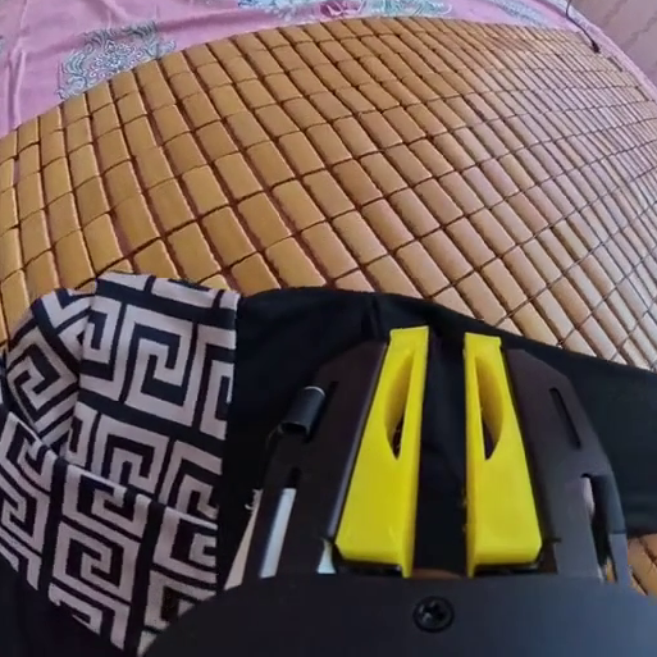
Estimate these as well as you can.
The spot at (146, 263) lies at roughly 21.0 cm from the camera.
The estimated depth of the spot at (345, 145) from the camera is 25.4 cm.
The camera sees the spot at (370, 555) at a depth of 6.1 cm.
